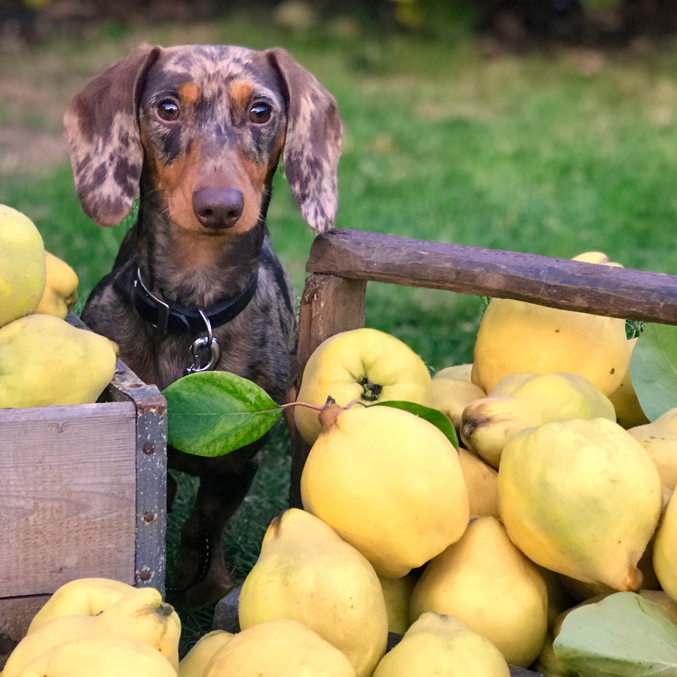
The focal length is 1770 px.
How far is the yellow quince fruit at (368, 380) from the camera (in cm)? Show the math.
Edges: (293, 413), (427, 368)
Physical span ~ 8.3 cm
Span in pixels = sqrt((427 - 293)**2 + (413 - 368)**2) = 141 px
Depth = focal length * physical span / span in pixels = 1770 * 8.3 / 141 = 104.2 cm
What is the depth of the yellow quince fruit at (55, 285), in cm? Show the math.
Edges: (53, 254), (43, 314)
Physical span ~ 3.8 cm
Span in pixels = sqrt((53 - 43)**2 + (314 - 254)**2) = 61 px
Depth = focal length * physical span / span in pixels = 1770 * 3.8 / 61 = 110.3 cm
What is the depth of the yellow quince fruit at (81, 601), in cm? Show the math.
Edges: (36, 613), (135, 588)
Physical span ~ 5.1 cm
Span in pixels = sqrt((135 - 36)**2 + (613 - 588)**2) = 102 px
Depth = focal length * physical span / span in pixels = 1770 * 5.1 / 102 = 88.5 cm
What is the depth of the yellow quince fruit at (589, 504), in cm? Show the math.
Edges: (592, 418), (591, 583)
Physical span ~ 8.7 cm
Span in pixels = sqrt((592 - 591)**2 + (583 - 418)**2) = 165 px
Depth = focal length * physical span / span in pixels = 1770 * 8.7 / 165 = 93.3 cm
